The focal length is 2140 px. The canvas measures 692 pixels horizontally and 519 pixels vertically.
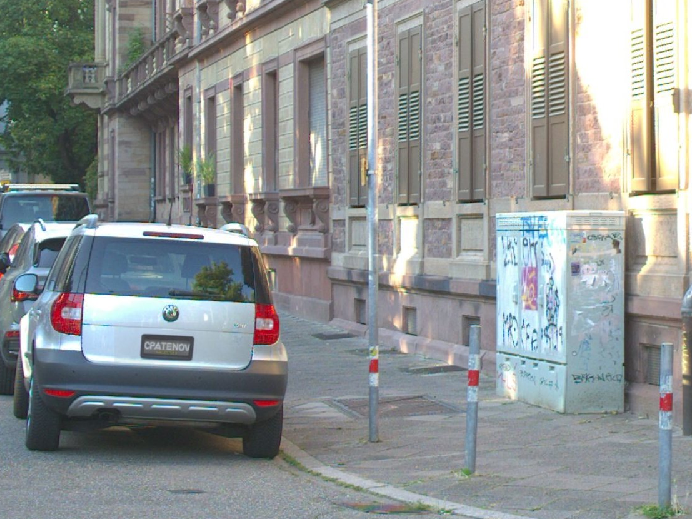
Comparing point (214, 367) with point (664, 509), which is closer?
point (664, 509)

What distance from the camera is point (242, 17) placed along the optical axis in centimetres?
3937

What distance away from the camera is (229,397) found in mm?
14624

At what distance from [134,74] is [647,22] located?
48.8m

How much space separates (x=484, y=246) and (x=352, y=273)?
21.1 ft

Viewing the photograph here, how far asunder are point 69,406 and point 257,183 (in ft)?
77.4

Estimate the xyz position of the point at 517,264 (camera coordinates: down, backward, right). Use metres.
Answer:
(0.05, -21.09, 1.69)

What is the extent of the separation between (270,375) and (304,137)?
1820 centimetres

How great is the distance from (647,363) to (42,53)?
59610 mm

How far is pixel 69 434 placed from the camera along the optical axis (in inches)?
588

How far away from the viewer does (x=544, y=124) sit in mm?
20104

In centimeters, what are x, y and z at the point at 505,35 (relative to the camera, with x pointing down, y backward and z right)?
(-223, -2143, 160)

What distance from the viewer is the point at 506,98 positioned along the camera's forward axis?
70.3 feet

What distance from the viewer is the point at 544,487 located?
43.7 feet

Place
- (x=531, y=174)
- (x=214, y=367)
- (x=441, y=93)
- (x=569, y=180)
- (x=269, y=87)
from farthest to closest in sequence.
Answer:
(x=269, y=87) → (x=441, y=93) → (x=531, y=174) → (x=569, y=180) → (x=214, y=367)

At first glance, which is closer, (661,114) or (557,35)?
(661,114)

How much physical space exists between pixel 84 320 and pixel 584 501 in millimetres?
3908

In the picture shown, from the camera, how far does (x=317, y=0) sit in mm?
31254

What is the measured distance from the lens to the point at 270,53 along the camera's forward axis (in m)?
36.0

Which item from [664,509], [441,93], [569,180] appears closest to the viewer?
[664,509]

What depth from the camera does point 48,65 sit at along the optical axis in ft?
245

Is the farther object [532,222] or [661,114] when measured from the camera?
[532,222]

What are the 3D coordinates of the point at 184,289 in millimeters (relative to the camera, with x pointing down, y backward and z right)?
(206, -14689, -1103)
